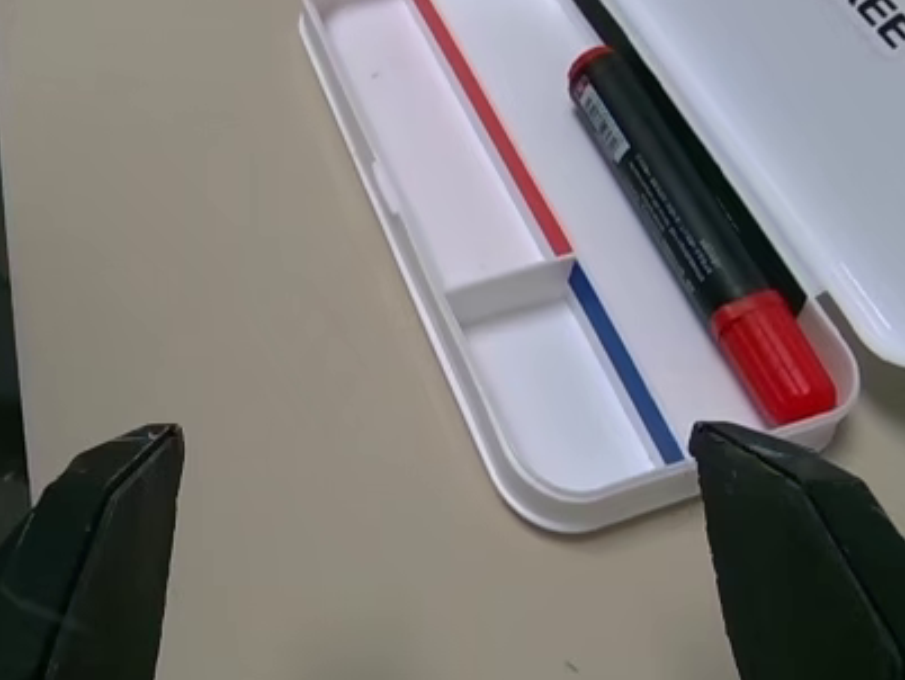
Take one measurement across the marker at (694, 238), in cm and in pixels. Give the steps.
Real size ≈ 1.7 cm
Edge pixels: (664, 257), (725, 220)
Size in the image = √((725 − 664)² + (257 − 220)²) = 71 px
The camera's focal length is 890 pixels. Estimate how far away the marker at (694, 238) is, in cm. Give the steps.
Depth = focal length × real size ÷ size in the image = 890 × 1.7 ÷ 71 = 21.3 cm
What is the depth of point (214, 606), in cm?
19.0
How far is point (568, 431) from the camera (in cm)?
20.5
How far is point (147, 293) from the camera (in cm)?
23.0
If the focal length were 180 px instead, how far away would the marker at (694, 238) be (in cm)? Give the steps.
Depth = focal length × real size ÷ size in the image = 180 × 1.7 ÷ 71 = 4.3 cm
